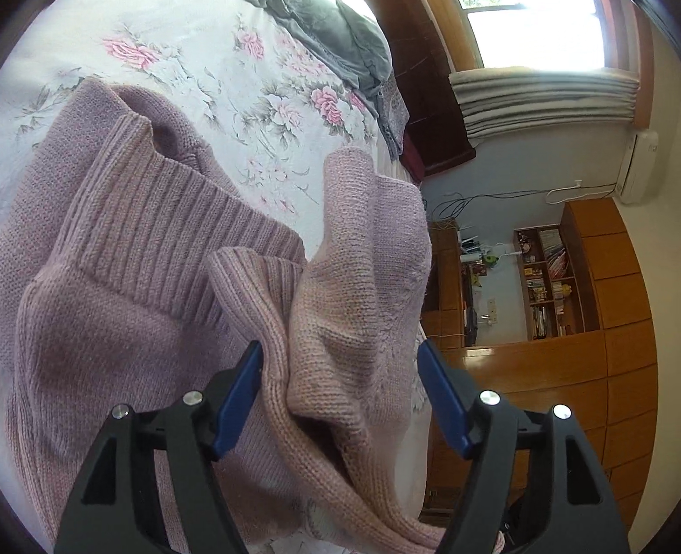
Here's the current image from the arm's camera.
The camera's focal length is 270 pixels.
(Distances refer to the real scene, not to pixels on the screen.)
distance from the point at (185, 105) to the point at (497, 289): 112.8 inches
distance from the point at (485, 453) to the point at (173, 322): 5.3 inches
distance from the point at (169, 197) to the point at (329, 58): 36.7 inches
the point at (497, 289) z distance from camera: 96.1 inches
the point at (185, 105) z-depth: 9.4 inches
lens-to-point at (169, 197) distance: 4.1 inches
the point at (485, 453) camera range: 1.9 inches
